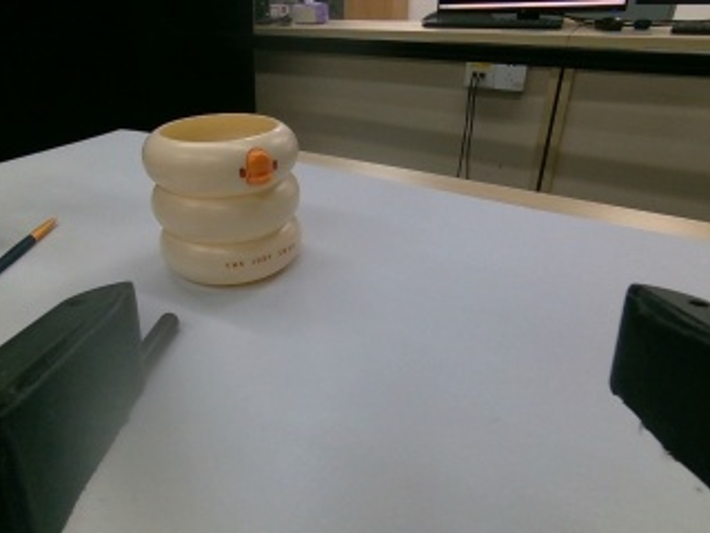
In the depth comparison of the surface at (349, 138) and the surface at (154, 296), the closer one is the surface at (154, 296).
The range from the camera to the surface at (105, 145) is 629mm.
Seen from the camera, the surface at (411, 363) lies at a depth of 264mm.
